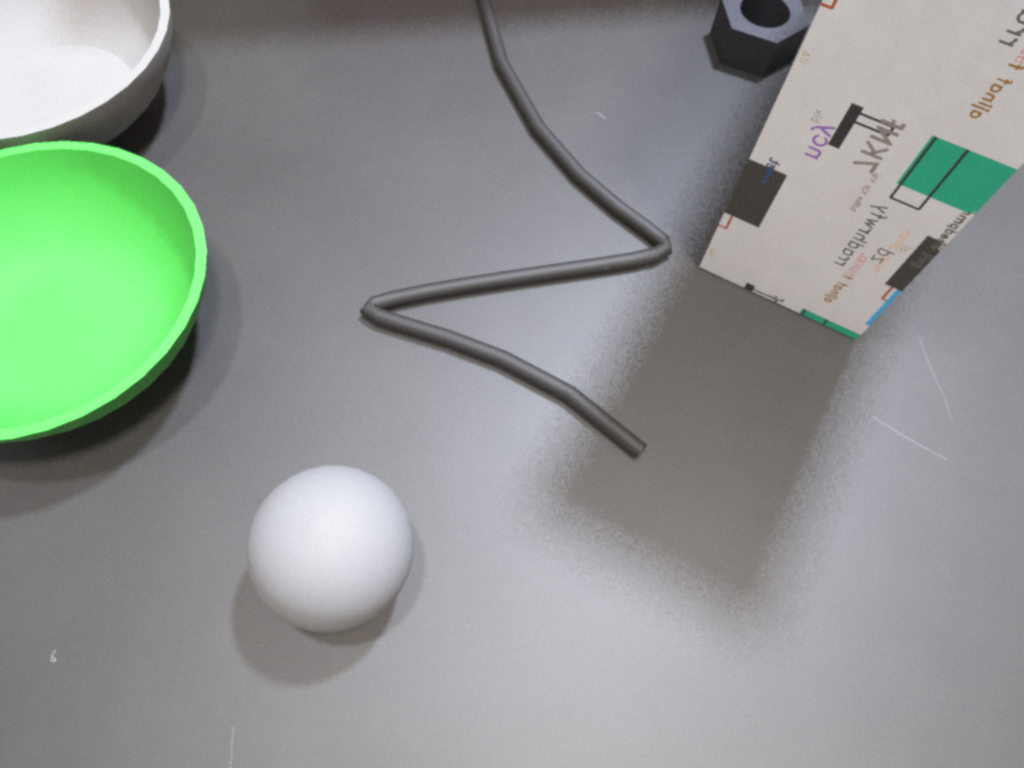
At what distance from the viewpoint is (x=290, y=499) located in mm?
181

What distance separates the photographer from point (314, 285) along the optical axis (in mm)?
254

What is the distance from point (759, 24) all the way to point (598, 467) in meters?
0.213

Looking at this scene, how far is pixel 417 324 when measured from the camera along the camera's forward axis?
0.797 feet

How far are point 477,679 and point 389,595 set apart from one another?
0.038 metres

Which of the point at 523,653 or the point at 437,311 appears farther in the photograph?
the point at 437,311

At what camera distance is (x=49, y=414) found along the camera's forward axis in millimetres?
221

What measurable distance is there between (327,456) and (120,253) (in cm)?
10.4

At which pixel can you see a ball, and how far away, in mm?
[329,549], 174 mm

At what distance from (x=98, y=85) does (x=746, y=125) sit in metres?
0.253

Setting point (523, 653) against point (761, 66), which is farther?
point (761, 66)

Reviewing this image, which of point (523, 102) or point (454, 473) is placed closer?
point (454, 473)

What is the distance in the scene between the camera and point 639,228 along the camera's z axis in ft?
0.870

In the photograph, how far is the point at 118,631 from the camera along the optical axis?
0.670 feet

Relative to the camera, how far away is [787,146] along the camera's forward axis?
0.203 metres

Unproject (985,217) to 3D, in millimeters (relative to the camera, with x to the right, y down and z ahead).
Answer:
(178, -63, 278)

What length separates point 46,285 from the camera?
246 mm

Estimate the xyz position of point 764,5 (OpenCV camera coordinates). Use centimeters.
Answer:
(10.5, -15.7, 30.6)
